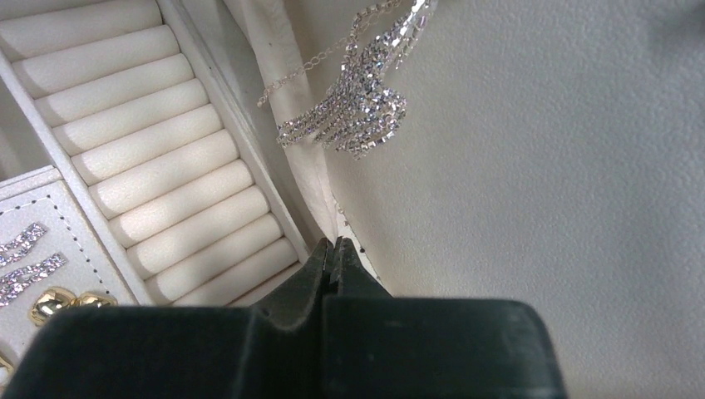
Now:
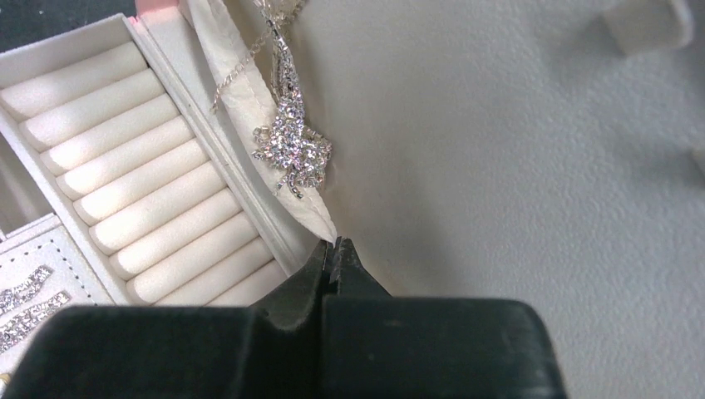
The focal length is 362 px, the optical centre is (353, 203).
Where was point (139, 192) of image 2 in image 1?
[147, 154]
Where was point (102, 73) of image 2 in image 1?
[113, 22]
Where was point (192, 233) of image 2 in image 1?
[201, 203]
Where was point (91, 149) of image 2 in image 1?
[96, 101]
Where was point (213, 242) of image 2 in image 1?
[222, 214]
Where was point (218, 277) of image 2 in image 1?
[226, 250]
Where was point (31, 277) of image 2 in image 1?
[22, 234]
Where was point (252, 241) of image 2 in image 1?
[263, 216]
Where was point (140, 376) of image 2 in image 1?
on the gripper
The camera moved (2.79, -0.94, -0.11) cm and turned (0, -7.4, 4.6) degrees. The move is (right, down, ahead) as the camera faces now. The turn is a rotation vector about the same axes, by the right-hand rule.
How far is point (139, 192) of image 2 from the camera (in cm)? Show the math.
Same point in image 1: (147, 154)
Lens distortion: small
Without the rotation = (147, 154) rotated by (0, 7.4, -4.6) degrees = (202, 171)
Shift in x = 202 - 139 = 63 px
Pixels from centre = 202 - 353 = -151 px
Depth = (focal length * move right - pixels from centre * move ahead) / shift = (362 * 2.79 - (-151) * (-0.11)) / 63 = (1009.98 - 16.61) / 63 = 993.37 / 63 = 15.8 cm
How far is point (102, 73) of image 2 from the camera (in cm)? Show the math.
Same point in image 1: (113, 22)
Lens distortion: small
Without the rotation = (113, 22) rotated by (0, 7.4, -4.6) degrees = (163, 52)
Shift in x = 163 - 102 = 61 px
Pixels from centre = 163 - 353 = -190 px
Depth = (focal length * move right - pixels from centre * move ahead) / shift = (362 * 2.79 - (-190) * (-0.11)) / 61 = (1009.98 - 20.9) / 61 = 989.08 / 61 = 16.2 cm
